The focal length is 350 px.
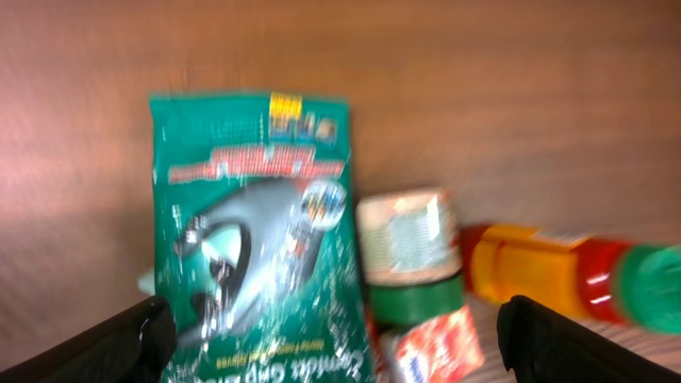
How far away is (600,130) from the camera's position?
1.152 feet

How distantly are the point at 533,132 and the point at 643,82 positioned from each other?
165mm

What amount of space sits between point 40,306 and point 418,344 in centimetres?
25.0

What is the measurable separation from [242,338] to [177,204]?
0.089 meters

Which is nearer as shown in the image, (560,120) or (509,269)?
(509,269)

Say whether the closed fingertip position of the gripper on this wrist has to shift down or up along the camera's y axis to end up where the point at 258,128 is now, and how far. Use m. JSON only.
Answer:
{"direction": "up", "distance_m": 0.077}

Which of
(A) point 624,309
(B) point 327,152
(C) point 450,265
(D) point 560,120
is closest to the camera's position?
(A) point 624,309

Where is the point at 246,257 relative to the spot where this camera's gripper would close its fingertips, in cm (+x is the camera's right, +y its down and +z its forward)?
(-5.7, 0.6, 11.5)

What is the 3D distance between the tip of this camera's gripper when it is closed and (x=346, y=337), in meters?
0.138

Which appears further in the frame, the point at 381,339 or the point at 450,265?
the point at 381,339

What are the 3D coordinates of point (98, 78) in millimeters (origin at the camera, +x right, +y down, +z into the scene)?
(-169, -80, 237)

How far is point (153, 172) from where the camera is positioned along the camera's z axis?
0.217m

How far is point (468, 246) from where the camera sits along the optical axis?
0.254m

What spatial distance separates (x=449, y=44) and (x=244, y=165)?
0.719ft

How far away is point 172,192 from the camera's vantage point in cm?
21.2

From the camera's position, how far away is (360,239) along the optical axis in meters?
0.244

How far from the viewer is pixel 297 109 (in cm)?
24.7

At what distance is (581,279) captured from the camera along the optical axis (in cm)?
17.8

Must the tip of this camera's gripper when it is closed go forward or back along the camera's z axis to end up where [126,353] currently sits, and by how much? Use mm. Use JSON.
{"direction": "back", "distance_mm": 19}

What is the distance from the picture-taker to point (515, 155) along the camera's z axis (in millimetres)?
320

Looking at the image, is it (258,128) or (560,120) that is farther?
(560,120)

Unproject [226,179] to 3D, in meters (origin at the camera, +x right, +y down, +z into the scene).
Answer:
(-0.073, -0.009, 0.218)

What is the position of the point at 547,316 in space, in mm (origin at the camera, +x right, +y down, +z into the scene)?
(47, 28, 79)

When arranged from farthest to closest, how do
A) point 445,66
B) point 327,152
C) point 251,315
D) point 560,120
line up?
point 560,120 → point 445,66 → point 327,152 → point 251,315

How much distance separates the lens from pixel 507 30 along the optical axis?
332 mm

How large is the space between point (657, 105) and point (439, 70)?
10.53 inches

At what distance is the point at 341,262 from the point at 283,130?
9.8 centimetres
